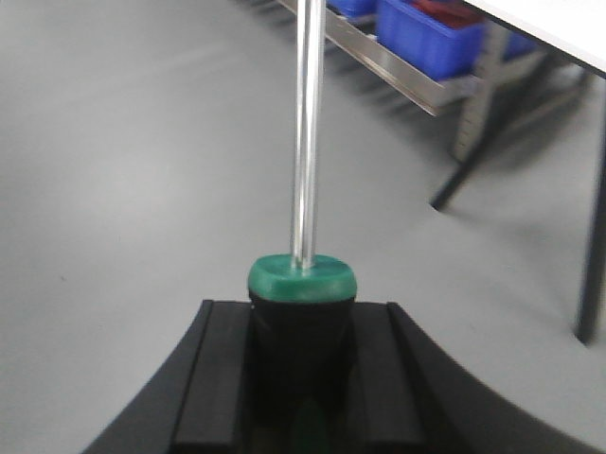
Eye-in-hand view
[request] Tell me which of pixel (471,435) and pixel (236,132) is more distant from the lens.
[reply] pixel (236,132)
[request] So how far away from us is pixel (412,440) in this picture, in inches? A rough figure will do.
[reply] approx. 3 inches
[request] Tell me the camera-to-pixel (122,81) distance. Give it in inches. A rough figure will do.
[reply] approx. 83 inches
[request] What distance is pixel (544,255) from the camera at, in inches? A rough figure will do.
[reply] approx. 54 inches
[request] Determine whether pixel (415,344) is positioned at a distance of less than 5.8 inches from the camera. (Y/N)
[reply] Y
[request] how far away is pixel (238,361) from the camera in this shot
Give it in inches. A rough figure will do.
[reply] approx. 3 inches
